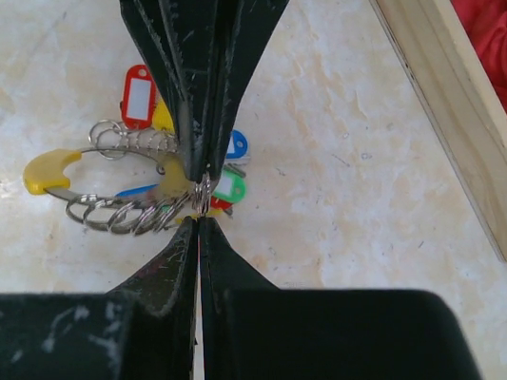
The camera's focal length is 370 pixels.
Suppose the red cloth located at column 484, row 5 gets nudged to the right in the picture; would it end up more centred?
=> No
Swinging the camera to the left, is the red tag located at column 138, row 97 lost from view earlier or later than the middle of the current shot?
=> Later
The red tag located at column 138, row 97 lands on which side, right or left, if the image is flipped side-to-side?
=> Right
